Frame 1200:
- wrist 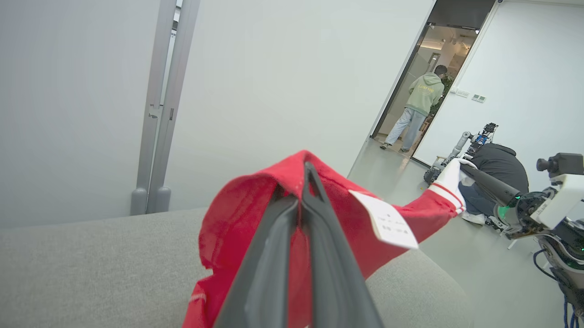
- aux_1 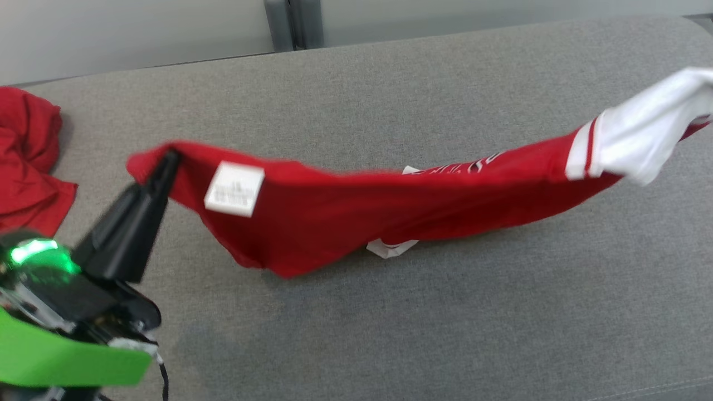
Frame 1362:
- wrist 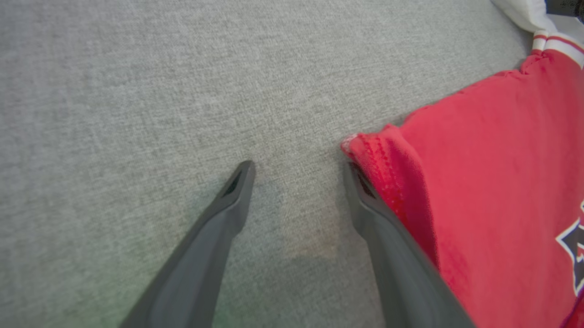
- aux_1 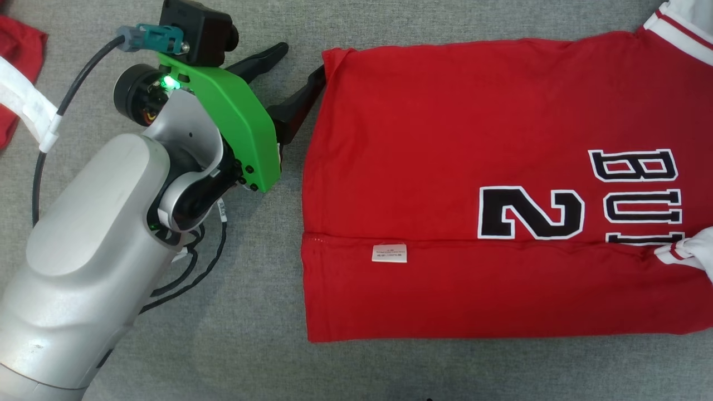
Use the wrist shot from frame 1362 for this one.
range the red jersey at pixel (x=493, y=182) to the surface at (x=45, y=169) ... 20.7 centimetres.
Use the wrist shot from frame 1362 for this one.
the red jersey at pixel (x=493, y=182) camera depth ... 12.3 centimetres.
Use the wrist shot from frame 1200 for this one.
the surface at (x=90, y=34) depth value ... 44.6 centimetres.
